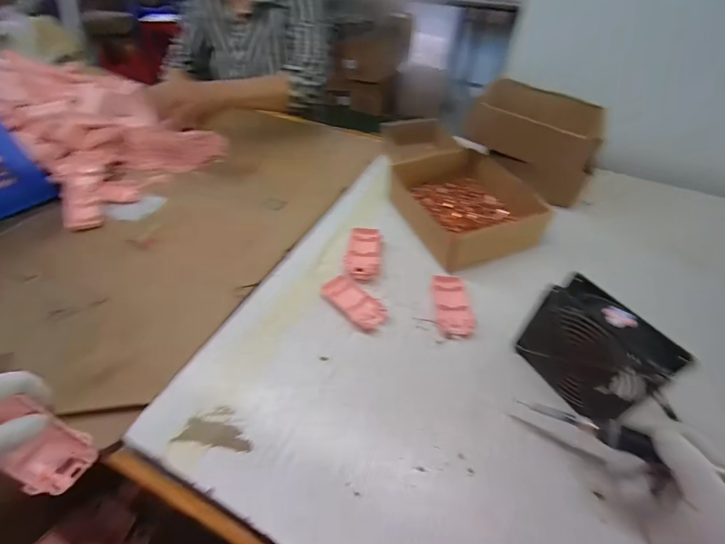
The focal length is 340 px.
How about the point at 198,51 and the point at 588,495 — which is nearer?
the point at 588,495

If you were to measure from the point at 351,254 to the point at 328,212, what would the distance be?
13.9 cm

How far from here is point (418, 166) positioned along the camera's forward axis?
24.17 inches

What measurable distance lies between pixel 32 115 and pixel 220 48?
49.9 centimetres

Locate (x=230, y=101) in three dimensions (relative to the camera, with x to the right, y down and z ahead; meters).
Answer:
(-0.272, -0.351, 0.701)

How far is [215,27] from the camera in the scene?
0.914 metres

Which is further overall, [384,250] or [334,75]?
[334,75]

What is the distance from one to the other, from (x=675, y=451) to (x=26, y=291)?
770 millimetres

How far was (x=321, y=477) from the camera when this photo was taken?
0.326 metres

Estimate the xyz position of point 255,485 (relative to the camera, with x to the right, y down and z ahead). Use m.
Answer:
(-0.101, 0.201, 0.321)

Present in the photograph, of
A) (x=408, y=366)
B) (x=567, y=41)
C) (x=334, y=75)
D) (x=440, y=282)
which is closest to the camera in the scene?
(x=408, y=366)

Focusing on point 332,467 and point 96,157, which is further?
point 96,157

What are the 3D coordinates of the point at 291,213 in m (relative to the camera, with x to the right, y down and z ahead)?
(-0.126, -0.104, 0.608)

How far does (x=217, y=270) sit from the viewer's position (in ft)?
1.636

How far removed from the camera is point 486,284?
1.760ft

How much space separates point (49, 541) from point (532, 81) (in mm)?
1661

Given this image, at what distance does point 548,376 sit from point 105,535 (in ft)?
2.499

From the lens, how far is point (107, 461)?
344 millimetres

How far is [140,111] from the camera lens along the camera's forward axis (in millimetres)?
795

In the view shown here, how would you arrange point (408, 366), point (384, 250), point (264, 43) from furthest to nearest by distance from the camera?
point (264, 43) → point (384, 250) → point (408, 366)

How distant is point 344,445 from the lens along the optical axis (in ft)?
1.130

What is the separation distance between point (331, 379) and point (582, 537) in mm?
268

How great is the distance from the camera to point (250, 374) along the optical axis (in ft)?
1.304
